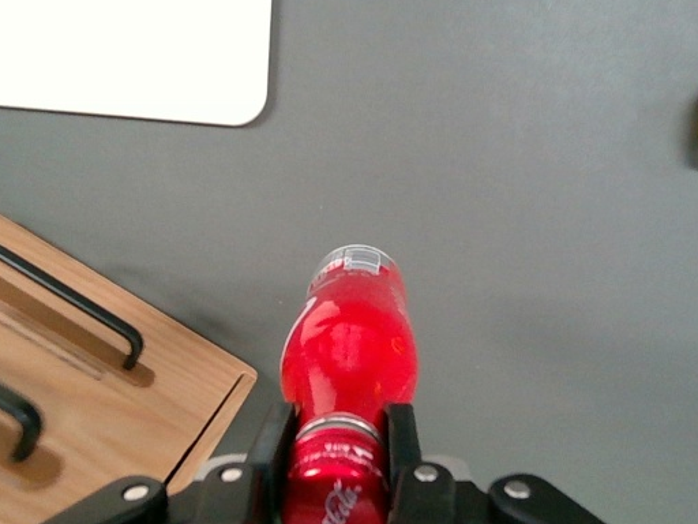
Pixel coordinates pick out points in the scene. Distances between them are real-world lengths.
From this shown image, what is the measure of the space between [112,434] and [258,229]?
250 mm

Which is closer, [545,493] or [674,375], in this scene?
[545,493]

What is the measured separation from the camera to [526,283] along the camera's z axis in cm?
56.2

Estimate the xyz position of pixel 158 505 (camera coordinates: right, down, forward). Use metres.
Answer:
(-0.038, 0.049, 0.107)

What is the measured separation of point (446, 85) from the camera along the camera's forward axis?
524mm

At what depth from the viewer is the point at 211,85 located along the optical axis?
0.53m

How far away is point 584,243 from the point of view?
0.55m

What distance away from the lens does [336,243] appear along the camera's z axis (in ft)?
1.84

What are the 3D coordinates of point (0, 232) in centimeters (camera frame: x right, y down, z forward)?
(-35.6, -3.0, 54.4)

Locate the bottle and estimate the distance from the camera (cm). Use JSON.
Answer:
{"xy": [348, 348], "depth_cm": 16.6}

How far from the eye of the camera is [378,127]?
0.54m

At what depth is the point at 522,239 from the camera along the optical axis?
55.2cm

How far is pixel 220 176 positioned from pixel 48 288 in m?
0.19

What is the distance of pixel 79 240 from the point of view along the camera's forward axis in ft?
1.89

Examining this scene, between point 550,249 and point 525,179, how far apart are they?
0.08m

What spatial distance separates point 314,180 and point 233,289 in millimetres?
149

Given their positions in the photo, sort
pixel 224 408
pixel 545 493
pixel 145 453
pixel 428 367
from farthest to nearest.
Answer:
pixel 428 367, pixel 224 408, pixel 145 453, pixel 545 493

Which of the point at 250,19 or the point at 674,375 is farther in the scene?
the point at 674,375
